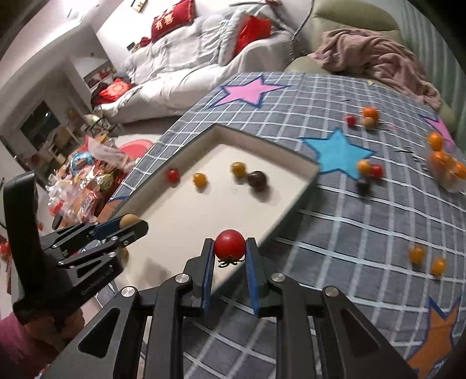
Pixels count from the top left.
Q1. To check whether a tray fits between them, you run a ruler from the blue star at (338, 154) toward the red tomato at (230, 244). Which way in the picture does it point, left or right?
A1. left

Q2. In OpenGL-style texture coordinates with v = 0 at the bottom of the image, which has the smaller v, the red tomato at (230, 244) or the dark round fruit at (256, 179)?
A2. the red tomato

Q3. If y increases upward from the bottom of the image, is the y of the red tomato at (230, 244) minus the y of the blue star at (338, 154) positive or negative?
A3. negative

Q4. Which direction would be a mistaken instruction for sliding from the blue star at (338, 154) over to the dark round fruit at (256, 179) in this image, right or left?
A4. right

